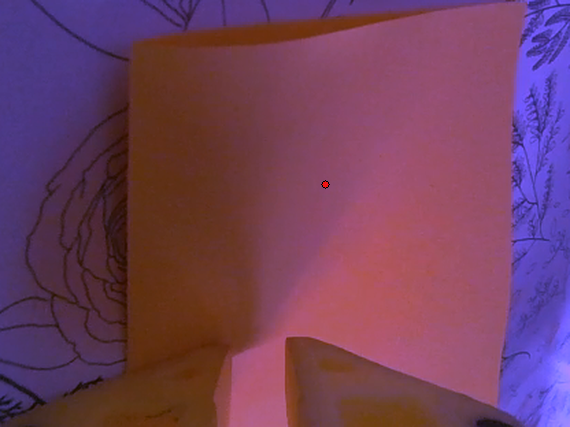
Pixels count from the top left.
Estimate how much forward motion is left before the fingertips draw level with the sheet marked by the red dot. ~1.1 centimetres
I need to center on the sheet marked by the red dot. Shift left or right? right
